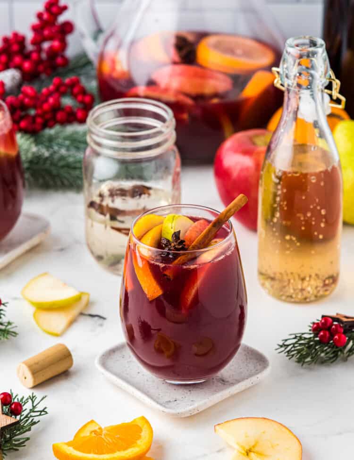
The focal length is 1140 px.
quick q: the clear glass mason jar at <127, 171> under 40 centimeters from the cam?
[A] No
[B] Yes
A
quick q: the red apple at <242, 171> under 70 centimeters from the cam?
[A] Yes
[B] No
B
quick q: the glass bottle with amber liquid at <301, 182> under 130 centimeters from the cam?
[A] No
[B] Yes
B
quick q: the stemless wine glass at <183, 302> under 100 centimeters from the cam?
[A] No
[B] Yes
B
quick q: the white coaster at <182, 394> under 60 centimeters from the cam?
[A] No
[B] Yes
A
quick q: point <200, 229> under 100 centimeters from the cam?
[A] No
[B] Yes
B
